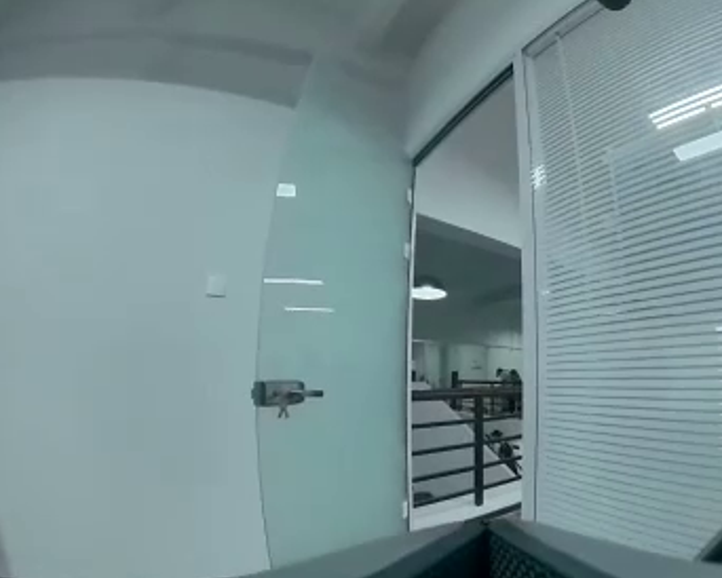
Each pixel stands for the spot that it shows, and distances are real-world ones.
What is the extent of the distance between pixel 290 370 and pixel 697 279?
3.664ft

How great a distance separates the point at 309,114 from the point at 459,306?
2.472m

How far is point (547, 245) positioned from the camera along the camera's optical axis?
32.57 inches

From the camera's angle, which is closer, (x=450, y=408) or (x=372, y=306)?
(x=372, y=306)

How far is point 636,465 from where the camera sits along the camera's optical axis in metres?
0.448

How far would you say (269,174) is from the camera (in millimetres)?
1708

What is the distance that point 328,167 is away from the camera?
1.292 meters

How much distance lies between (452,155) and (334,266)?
60.57 inches

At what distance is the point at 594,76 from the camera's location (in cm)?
75.5

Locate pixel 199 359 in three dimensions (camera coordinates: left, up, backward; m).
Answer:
(0.728, -0.286, -1.424)

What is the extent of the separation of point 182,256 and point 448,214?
159.1 centimetres

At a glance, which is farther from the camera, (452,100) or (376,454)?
(452,100)

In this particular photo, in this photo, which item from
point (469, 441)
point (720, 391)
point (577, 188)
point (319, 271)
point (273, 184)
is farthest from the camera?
point (469, 441)

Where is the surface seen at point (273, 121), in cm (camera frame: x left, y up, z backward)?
(50.7, 91.1, -177.6)

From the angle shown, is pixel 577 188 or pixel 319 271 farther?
pixel 319 271

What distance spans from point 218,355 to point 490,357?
2711 mm

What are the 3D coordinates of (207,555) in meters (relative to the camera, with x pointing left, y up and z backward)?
(0.805, -1.146, -1.185)

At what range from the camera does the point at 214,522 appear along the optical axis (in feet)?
4.092

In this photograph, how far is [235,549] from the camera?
123.5cm

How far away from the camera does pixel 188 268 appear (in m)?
1.501

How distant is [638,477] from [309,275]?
1.144 meters

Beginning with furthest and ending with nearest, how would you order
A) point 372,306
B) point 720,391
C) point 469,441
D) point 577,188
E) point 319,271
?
1. point 469,441
2. point 372,306
3. point 319,271
4. point 577,188
5. point 720,391

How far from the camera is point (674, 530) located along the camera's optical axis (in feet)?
1.047
